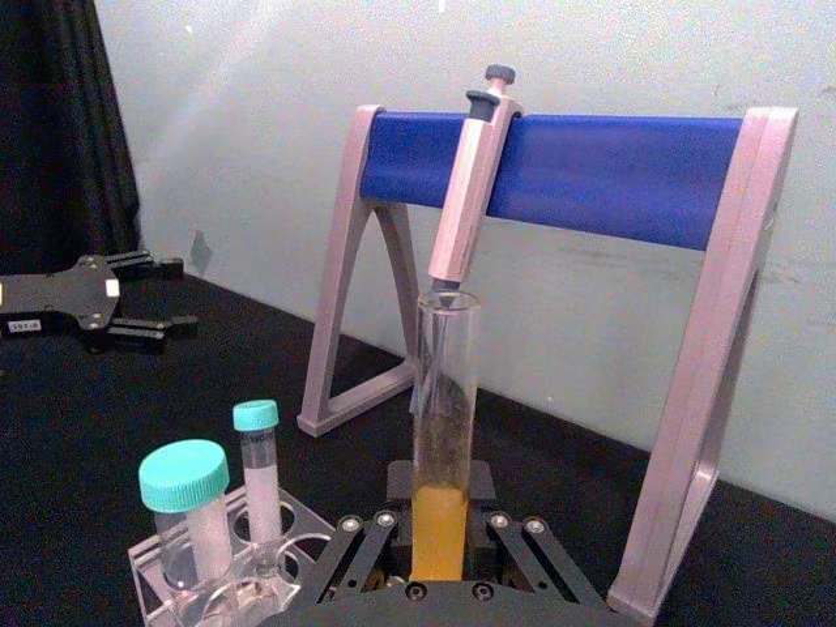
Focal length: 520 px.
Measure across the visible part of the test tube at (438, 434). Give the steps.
Real size ≈ 1.5 cm
Opposite edges: (413, 434), (470, 436)
Size in the image = √((470 - 413)² + (436 - 434)²) = 57 px
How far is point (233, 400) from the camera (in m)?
0.511
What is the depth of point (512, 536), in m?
0.129
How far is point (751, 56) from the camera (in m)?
0.332
